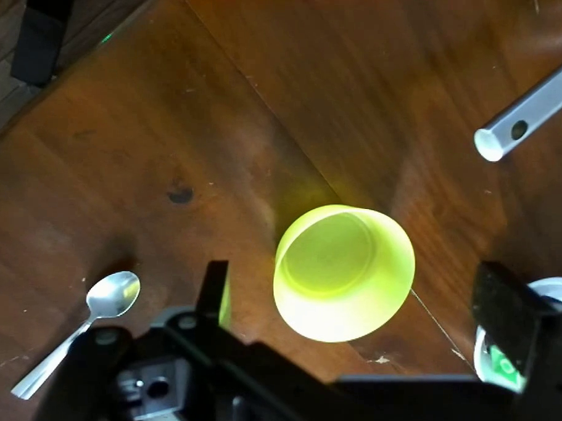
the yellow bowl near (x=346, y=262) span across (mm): 115
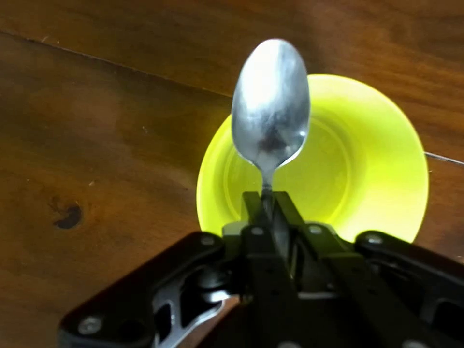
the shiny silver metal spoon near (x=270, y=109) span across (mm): 34
